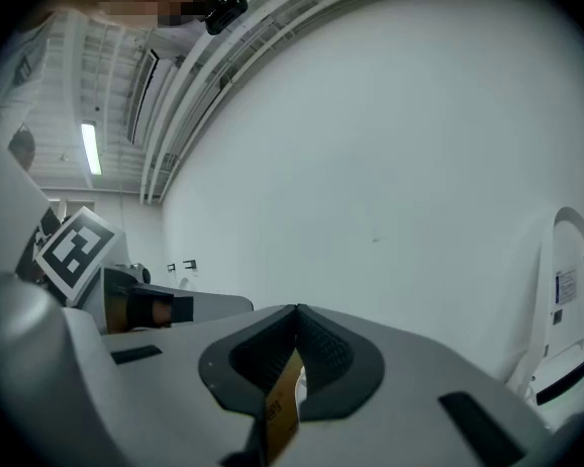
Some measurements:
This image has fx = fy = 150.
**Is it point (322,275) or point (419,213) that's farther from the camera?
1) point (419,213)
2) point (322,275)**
2) point (322,275)

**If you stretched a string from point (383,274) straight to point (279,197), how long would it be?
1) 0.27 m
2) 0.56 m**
2) 0.56 m

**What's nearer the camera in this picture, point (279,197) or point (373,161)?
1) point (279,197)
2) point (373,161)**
2) point (373,161)

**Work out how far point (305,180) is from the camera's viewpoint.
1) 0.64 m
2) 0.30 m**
1) 0.64 m

